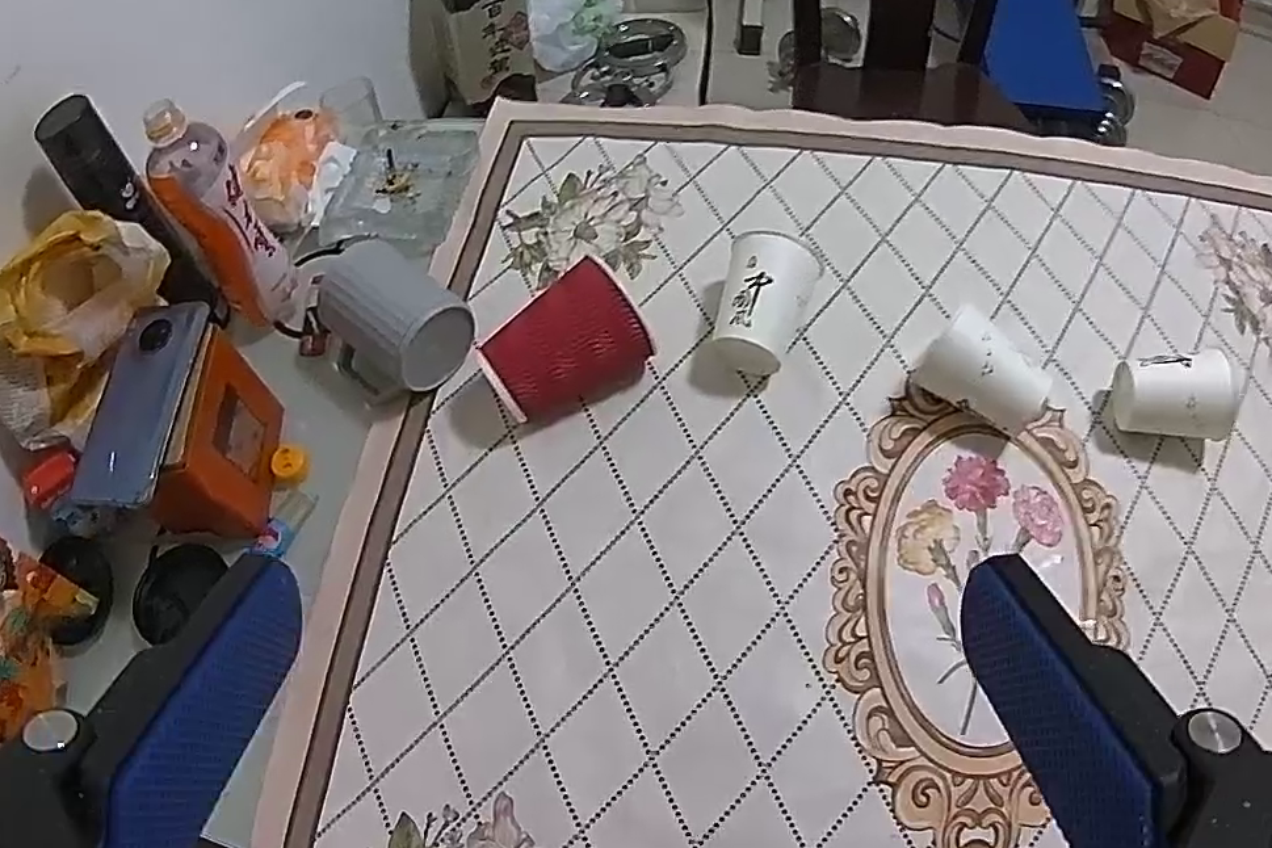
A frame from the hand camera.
Hey, can you tell me if the red cup at <579, 341> is wider than 5 inches?
a: No
b: Yes
a
Compared with 10 inches, is the grey cup at <404, 330> wider?
a: Yes
b: No
b
From the grey cup at <404, 330>, in which camera directions and by how much does the red cup at <579, 341> lie? Left/right, up/down, forward/back please.
a: left 5.0 inches / down 0.3 inches / back 0.1 inches
b: right 5.0 inches / down 0.3 inches / back 0.1 inches
b
